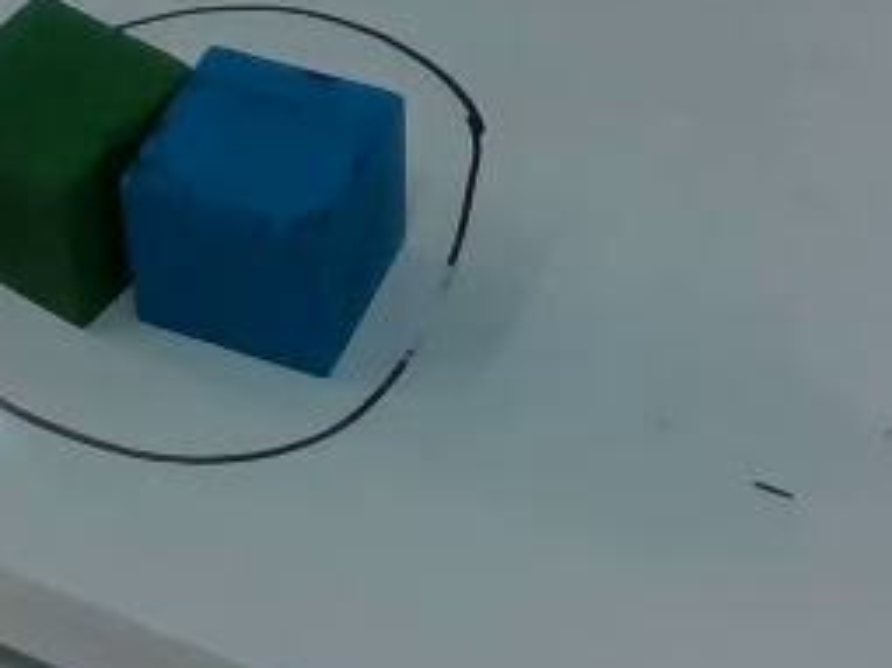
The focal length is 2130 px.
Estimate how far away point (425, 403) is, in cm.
50.0
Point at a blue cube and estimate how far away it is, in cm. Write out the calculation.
Location: (260, 190)
Endpoints: (220, 345), (306, 72)
Apparent size = sqrt((306 - 220)^2 + (345 - 72)^2) = 286 px
Real size: about 6.8 cm
Depth = focal length * real size / apparent size = 2130 * 6.8 / 286 = 50.6 cm
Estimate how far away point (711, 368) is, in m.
0.501
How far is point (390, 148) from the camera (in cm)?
49.6
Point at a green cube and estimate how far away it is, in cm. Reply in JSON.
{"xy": [29, 127], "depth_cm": 49.8}
